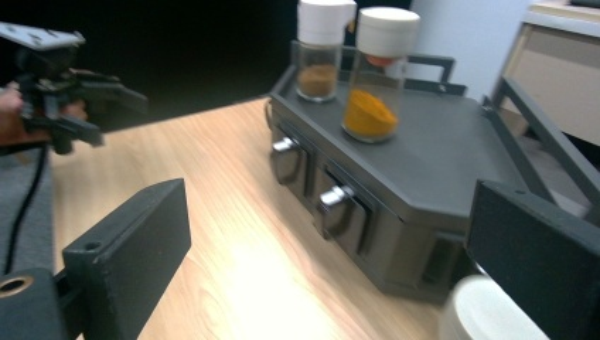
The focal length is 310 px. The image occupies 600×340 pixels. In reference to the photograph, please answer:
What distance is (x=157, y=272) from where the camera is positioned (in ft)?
0.251

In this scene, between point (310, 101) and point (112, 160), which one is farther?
point (112, 160)

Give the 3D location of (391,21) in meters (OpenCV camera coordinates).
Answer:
(0.090, -0.146, 0.301)

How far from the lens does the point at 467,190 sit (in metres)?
0.342

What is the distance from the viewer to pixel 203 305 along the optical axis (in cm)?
35.7

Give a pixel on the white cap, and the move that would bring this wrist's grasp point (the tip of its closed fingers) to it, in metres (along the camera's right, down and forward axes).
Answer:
(487, 313), offset (0.152, 0.116, 0.149)

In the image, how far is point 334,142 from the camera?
36.5 cm

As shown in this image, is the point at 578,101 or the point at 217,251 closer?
the point at 217,251

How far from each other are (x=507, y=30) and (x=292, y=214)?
5.041 ft

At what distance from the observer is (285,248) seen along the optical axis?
16.90 inches

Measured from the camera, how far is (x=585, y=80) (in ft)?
4.120

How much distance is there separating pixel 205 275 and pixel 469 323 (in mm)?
293

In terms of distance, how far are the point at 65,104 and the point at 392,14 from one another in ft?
1.531

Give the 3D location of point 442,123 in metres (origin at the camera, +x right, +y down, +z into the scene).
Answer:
(0.213, -0.069, 0.458)

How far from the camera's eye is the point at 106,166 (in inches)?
22.39

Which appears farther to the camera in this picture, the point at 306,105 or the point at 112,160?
the point at 112,160

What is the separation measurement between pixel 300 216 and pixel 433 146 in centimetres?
21.7

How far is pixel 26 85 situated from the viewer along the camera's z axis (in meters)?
0.434
